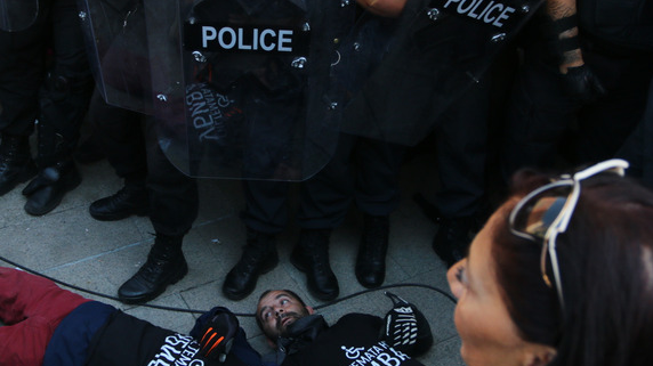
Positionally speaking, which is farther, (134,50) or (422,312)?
(422,312)

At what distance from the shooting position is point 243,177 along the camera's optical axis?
2684mm

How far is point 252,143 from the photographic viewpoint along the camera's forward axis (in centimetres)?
258

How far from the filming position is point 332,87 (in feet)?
8.03

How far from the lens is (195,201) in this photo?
2.90 meters

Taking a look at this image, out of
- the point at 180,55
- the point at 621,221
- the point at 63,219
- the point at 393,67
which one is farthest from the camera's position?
the point at 63,219

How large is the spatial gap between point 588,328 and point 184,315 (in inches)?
83.1

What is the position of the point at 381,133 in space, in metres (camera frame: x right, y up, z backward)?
(0.21, 0.19, -2.84)

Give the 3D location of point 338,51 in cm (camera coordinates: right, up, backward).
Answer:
(4, 42, -234)

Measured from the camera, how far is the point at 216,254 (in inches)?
125

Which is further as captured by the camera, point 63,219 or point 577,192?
point 63,219

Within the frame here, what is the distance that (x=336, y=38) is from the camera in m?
2.27

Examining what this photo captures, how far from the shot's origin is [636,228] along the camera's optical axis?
106 cm

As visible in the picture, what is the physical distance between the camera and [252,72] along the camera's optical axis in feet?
7.59

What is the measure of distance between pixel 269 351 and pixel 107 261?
828 millimetres

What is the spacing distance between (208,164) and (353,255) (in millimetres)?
931

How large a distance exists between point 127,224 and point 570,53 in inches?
78.8

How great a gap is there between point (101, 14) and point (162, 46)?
13.0 inches

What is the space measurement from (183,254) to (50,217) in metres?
0.68

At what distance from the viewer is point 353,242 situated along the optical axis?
334cm

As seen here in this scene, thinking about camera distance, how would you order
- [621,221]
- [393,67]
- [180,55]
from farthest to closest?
[393,67] → [180,55] → [621,221]

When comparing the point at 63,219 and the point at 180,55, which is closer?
the point at 180,55

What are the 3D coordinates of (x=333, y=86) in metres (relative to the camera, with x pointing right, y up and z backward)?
(0.02, 0.33, -2.45)
